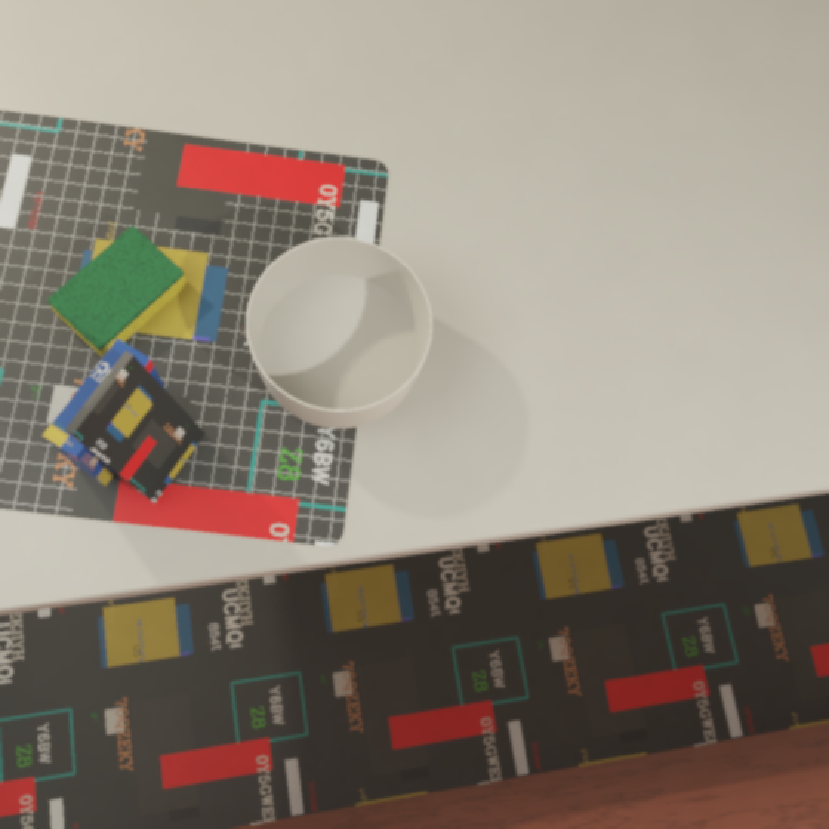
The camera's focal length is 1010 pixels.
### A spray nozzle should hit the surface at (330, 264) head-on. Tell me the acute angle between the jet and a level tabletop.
Around 4 deg

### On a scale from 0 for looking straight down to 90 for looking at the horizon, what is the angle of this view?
Around 17 deg

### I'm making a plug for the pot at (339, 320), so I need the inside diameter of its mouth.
Around 0.15 m

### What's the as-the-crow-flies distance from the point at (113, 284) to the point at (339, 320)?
Around 0.20 m

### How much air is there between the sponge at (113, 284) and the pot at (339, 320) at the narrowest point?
Around 0.07 m

